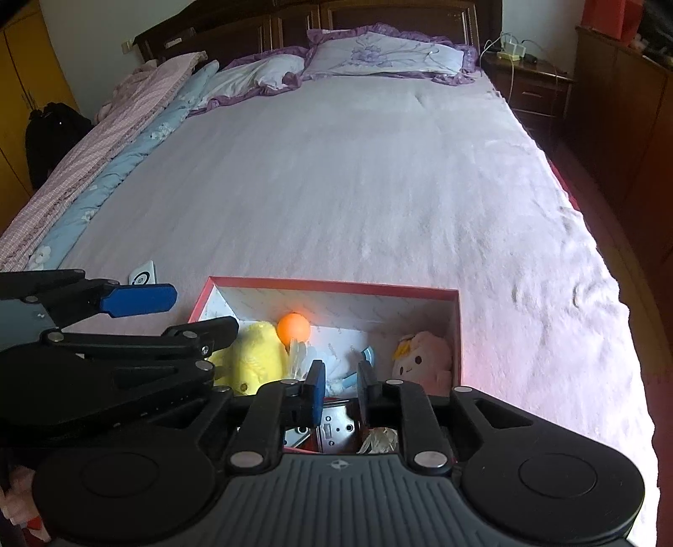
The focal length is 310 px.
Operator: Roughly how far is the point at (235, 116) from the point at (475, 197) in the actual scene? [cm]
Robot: 89.0 cm
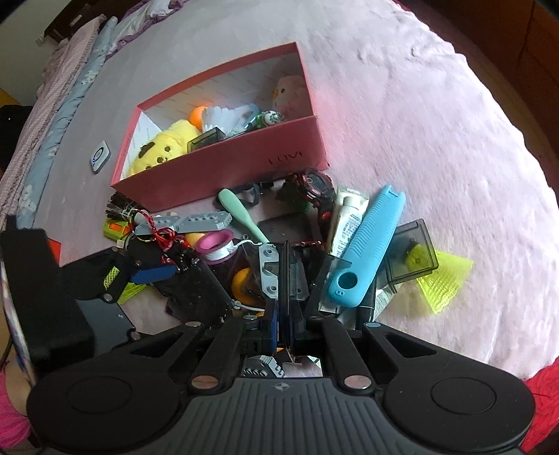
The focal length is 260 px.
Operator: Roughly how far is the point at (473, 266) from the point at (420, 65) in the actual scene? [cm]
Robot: 34.4 cm
